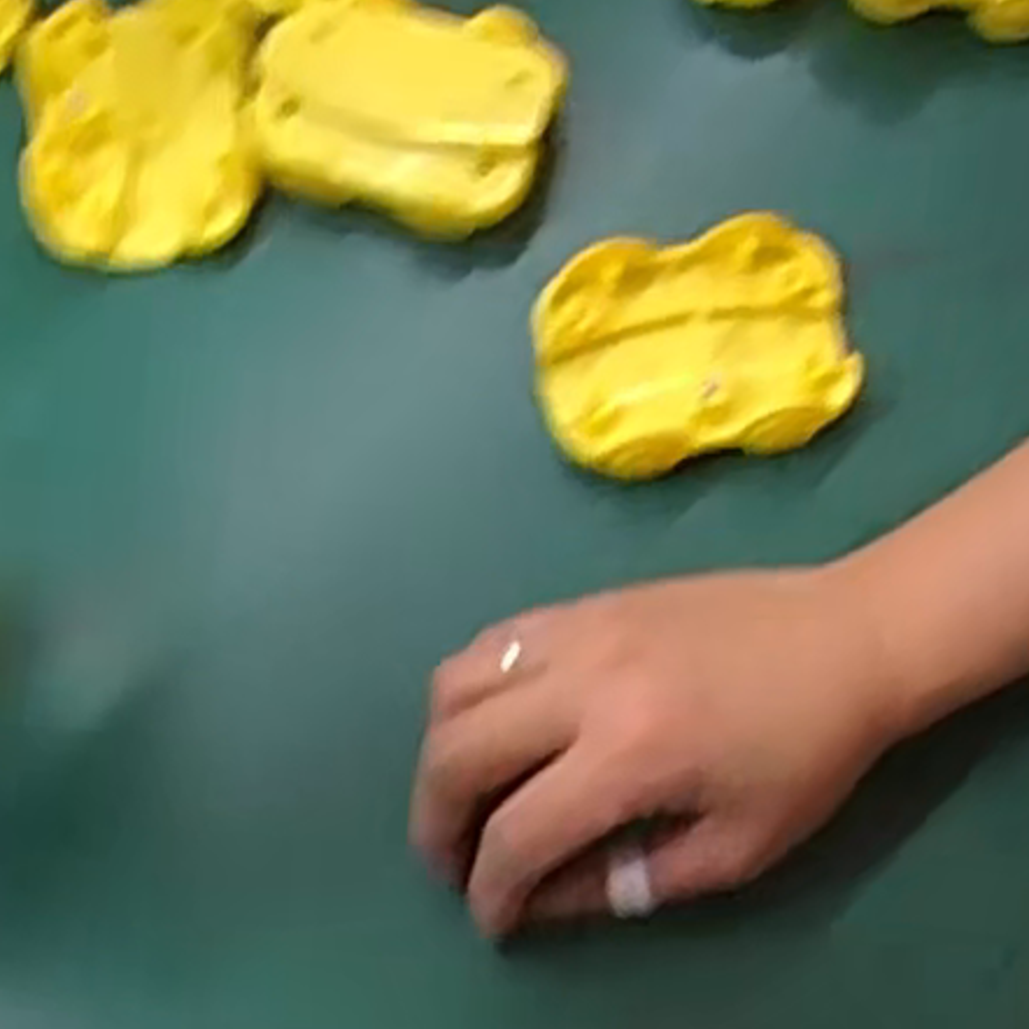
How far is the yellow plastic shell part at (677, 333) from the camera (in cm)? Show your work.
Opposite edges: (534, 379), (848, 316)
Physical span ≈ 9.1 cm
Apparent span = sqrt((848 - 534)^2 + (379 - 316)^2) = 320 px
Focal length ≈ 1730 px
Distance from the camera = focal length * physical span / apparent span = 1730 * 9.1 / 320 = 49.2 cm
